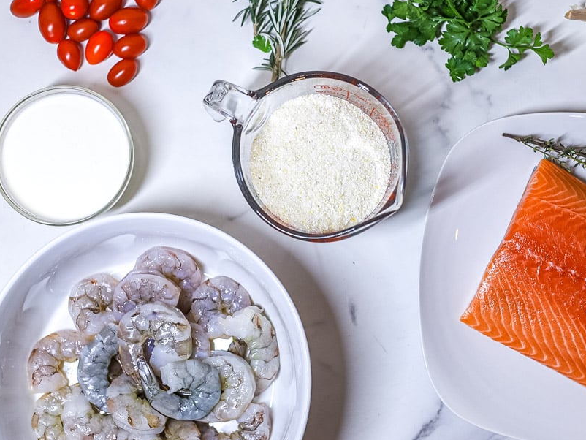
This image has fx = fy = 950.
Any idea how wide the glass measuring cup at [293, 88] is? (Unit: m) Return JSON.
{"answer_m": 0.115}
Looking at the picture, what's the actual width of the white milk at [63, 156]? (Unit: m) Return JSON.
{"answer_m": 0.095}
For this image, determine the depth of the glass measuring cup at [293, 88]. (Unit: m) Return JSON.
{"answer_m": 0.679}
The gray shrimp at [98, 366]: how wide? (Unit: m) Return JSON.
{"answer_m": 0.022}
Please estimate how far the white milk at [63, 156] lies from the salmon fillet at [581, 285]. (Unit: m) Return JSON.
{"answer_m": 0.393}
